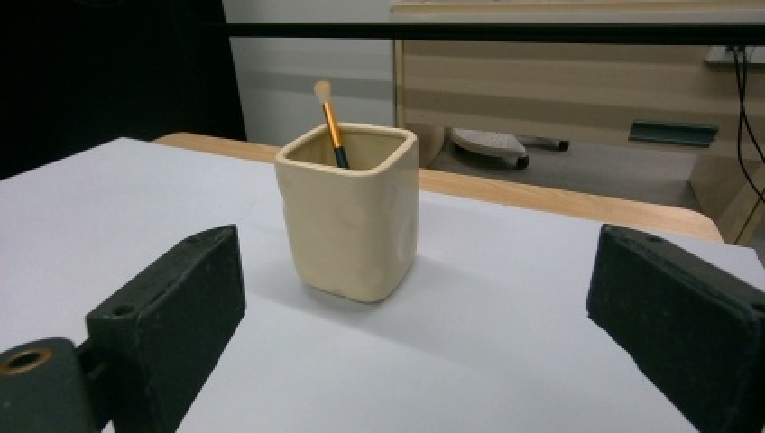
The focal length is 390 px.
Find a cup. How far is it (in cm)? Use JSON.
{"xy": [349, 204], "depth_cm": 23.6}
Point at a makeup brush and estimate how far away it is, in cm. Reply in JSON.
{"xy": [322, 89], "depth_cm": 29.7}
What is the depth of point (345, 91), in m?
1.566
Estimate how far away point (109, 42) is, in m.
1.299
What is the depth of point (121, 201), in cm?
44.2
